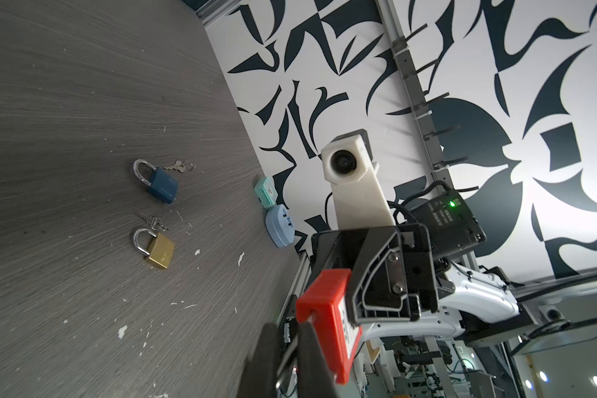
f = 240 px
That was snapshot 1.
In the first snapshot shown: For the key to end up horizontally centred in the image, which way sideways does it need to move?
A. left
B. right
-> B
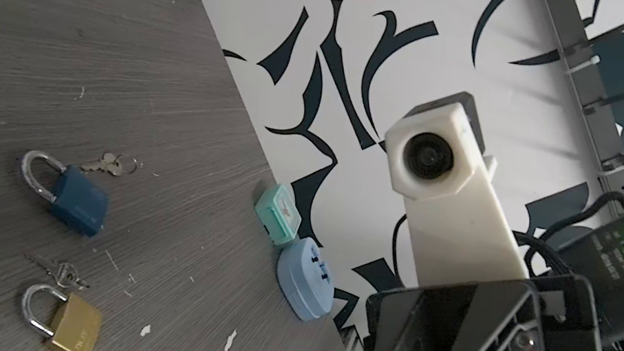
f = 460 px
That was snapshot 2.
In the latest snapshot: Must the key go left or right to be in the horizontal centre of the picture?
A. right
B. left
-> A
